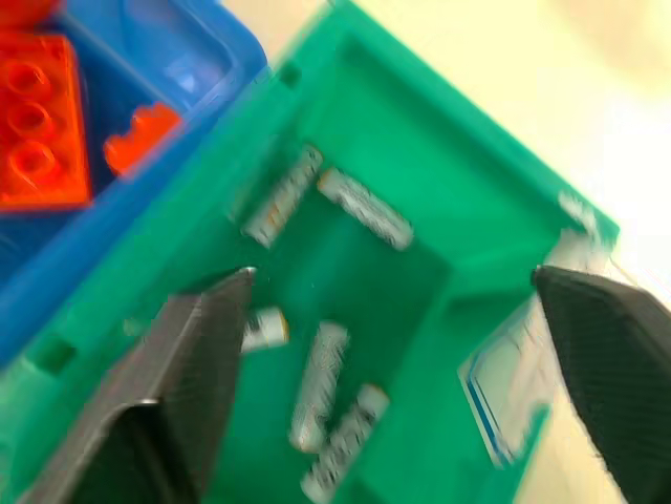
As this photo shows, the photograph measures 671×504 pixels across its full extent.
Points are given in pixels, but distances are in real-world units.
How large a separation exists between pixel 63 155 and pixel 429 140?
124 millimetres

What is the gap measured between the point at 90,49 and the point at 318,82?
0.335ft

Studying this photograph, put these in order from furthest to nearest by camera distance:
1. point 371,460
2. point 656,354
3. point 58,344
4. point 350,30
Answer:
1. point 371,460
2. point 350,30
3. point 58,344
4. point 656,354

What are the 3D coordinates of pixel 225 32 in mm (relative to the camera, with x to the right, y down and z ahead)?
(-35, -75, 139)

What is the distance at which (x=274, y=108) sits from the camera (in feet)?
0.356

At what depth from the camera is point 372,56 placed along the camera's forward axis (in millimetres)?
120

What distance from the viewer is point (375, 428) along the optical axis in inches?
6.77

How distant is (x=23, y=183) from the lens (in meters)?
0.136

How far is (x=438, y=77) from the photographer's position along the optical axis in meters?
0.124

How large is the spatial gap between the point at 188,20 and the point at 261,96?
2.39 inches

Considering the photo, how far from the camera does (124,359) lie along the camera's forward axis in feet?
0.200

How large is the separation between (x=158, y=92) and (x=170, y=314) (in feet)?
0.421

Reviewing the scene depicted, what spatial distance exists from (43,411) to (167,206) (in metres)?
0.049

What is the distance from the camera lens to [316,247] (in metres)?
0.184

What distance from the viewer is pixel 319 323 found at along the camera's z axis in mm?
179

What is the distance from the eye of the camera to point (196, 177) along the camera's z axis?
9.9 centimetres

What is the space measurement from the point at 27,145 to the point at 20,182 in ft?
0.041

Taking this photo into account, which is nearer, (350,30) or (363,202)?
(350,30)

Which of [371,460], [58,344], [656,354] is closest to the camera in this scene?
[656,354]

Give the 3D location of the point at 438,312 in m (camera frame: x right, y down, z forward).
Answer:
(0.050, 0.028, 0.191)

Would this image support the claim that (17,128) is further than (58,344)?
Yes

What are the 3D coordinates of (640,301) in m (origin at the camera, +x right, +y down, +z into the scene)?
(0.054, 0.009, 0.071)

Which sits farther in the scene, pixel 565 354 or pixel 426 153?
pixel 426 153
